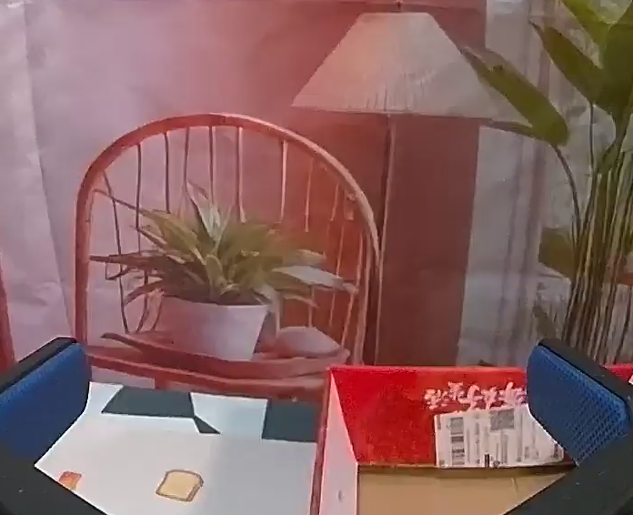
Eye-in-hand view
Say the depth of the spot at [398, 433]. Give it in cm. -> Estimated at 65.0 centimeters.
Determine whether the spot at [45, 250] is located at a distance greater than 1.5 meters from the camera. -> no
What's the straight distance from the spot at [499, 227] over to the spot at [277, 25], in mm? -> 370 millimeters
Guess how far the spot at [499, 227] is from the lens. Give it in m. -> Maybe 0.838 meters.
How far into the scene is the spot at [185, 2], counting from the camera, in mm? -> Somewhere near 769 millimeters.
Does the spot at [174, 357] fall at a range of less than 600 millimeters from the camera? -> no
